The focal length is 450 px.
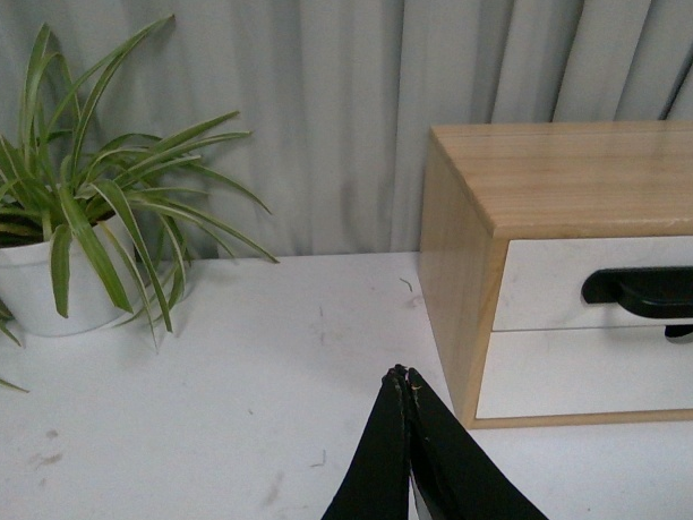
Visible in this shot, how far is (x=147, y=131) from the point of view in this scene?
568mm

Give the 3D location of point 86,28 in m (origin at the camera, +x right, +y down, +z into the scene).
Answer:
(-0.286, -0.255, 0.502)

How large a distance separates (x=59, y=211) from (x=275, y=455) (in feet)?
1.145

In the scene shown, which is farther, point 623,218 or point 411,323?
point 411,323

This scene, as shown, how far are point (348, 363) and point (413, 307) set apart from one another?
127 millimetres

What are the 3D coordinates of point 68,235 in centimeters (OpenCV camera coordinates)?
(-26.9, -2.4, 43.6)

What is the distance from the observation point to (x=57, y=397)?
0.448m

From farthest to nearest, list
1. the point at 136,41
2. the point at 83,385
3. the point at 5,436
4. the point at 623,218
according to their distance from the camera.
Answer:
the point at 136,41 > the point at 83,385 > the point at 5,436 > the point at 623,218

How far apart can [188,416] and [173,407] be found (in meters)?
0.021

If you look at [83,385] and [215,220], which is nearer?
[83,385]

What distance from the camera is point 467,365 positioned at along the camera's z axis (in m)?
0.372

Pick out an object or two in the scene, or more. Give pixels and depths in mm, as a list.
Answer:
- potted plant [54,288]: 367 mm

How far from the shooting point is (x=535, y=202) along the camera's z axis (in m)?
0.326

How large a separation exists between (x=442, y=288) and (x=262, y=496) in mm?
258

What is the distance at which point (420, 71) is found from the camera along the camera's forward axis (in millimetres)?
526

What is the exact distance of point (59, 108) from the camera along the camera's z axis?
523mm

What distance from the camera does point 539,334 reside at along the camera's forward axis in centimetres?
34.2

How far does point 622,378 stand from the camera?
14.60 inches
